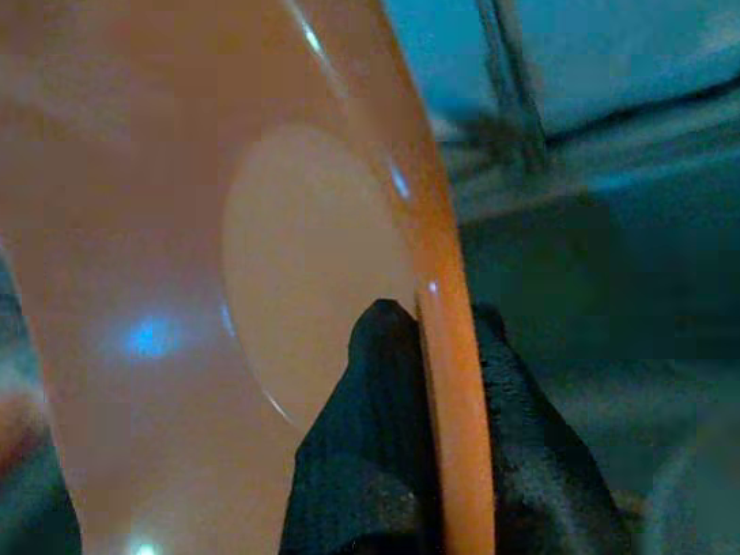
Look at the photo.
[request] Range to the point at (600, 85), in centimeters? Tell me briefly.
[reply] 40.9 cm or so.
[request] Range to the point at (40, 133), in centimeters? Tell me briefly.
[reply] 17.8 cm or so.
[request] Range to the point at (287, 429), in centimeters? Tell me briefly.
[reply] 18.0 cm or so.
[request] Range to the point at (665, 196), in centimeters? Tell me briefly.
[reply] 33.8 cm or so.
[request] Range to the point at (184, 433), in centimeters? Tell me briefly.
[reply] 19.2 cm or so.
[request] Range to the point at (558, 148), in centimeters? Tell me briefly.
[reply] 41.8 cm or so.
[request] Not the pixel distance, the real one: how far is the point at (665, 196) from the point at (184, 433), in centimeters? Tell me briefly.
[reply] roughly 31.0 cm
[request] Tell me the distance between the camera and the point at (493, 22). Report lengths in centimeters. Tell me briefly.
[reply] Depth: 37.7 cm.
